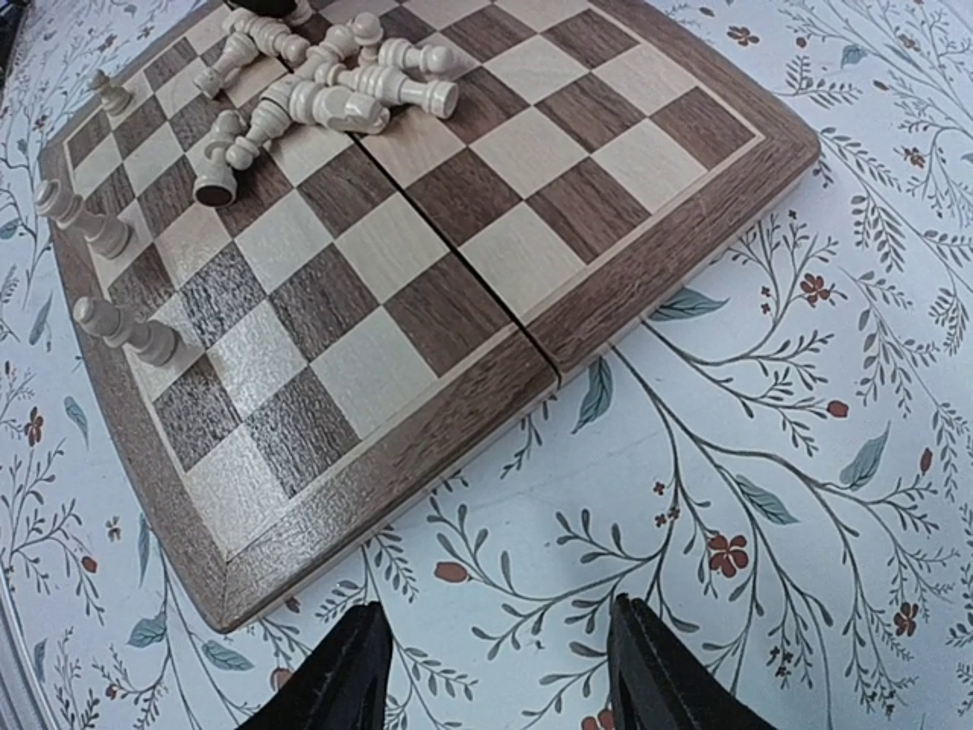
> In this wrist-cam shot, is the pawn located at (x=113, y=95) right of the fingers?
no
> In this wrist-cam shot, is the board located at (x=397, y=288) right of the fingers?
no
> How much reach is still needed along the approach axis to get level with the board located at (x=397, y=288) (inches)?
3.7 in
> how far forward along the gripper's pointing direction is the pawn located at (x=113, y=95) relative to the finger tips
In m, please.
0.172 m
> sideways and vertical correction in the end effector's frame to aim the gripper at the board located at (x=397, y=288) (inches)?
left 1.2 in, up 1.6 in
